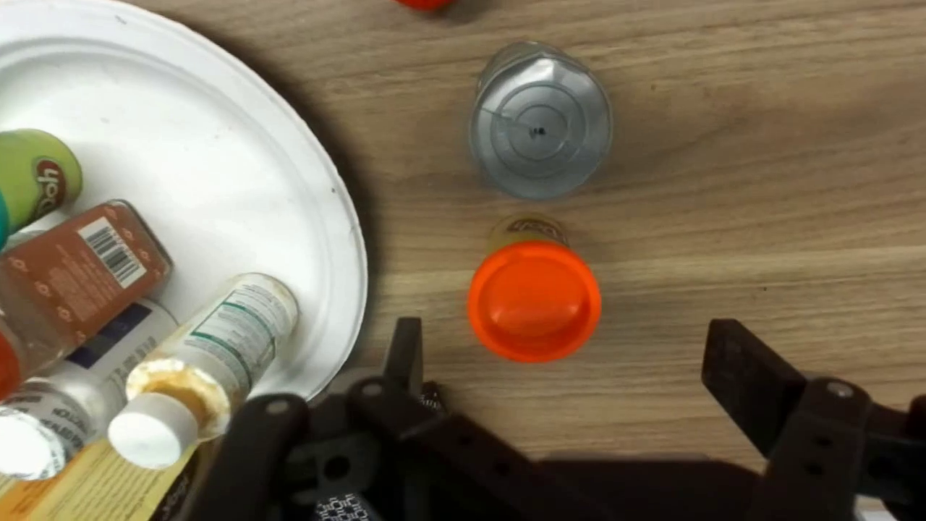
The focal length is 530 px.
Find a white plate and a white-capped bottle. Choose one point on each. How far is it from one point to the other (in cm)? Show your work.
White plate: at (191, 142), depth ≈ 23.8 cm
White-capped bottle: at (197, 375), depth ≈ 20.0 cm
Offset in the image plane ≈ 9.9 cm
Depth offset = 23.8 - 20.0 = 3.8 cm
Total distance = √(offset in the image plane² + depth offset²) = √(9.9² + 3.8²) = 10.6 cm
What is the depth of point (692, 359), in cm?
27.3
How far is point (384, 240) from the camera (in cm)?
25.6
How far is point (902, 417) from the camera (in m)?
0.113
